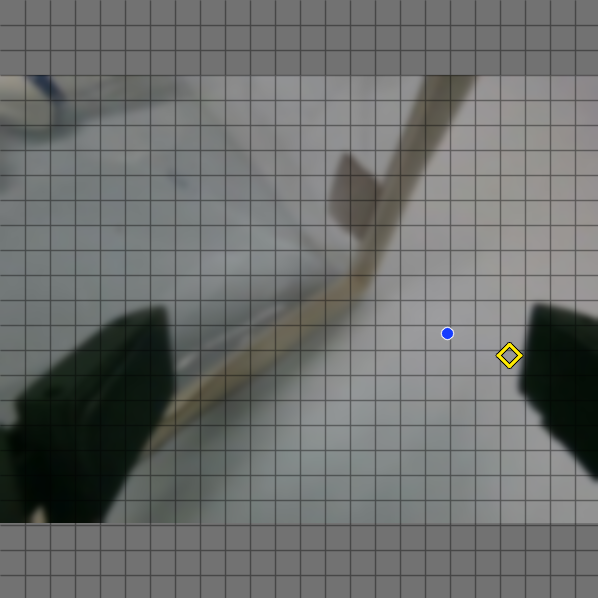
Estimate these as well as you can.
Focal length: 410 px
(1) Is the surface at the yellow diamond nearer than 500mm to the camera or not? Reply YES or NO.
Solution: YES.
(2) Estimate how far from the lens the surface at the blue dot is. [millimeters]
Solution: 185
